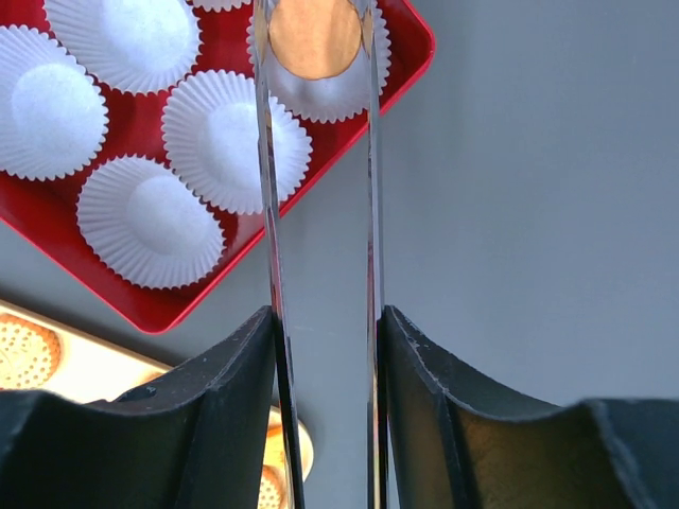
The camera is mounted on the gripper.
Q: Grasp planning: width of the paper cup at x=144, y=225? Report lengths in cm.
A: 7.7 cm
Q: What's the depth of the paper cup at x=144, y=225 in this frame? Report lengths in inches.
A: 9.4 in
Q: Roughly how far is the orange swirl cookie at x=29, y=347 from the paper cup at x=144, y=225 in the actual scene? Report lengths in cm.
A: 10.5 cm
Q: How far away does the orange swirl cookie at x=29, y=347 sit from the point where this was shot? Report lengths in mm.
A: 248 mm
